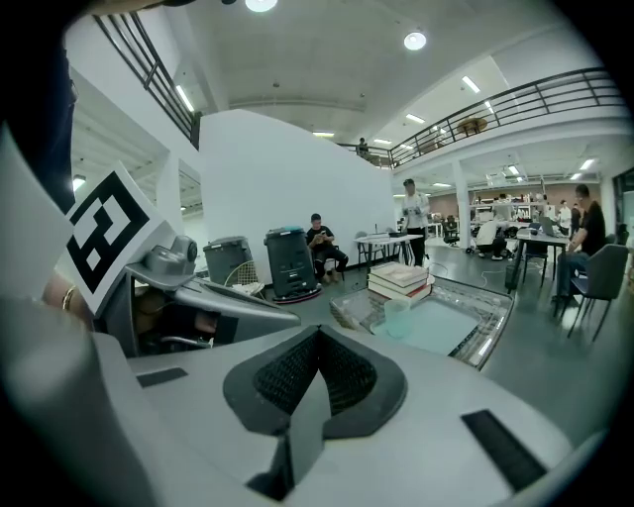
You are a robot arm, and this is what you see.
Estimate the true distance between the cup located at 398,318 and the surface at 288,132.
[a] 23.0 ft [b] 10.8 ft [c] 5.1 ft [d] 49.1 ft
b
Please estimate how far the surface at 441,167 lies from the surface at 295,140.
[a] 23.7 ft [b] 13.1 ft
b
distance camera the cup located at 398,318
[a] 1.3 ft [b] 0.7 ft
a
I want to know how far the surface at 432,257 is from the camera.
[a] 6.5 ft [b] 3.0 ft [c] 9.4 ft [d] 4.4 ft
c
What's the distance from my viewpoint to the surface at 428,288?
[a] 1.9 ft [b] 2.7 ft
a
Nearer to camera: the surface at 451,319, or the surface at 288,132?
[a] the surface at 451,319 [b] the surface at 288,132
a
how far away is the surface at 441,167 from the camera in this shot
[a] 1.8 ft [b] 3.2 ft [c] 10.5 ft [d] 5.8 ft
c
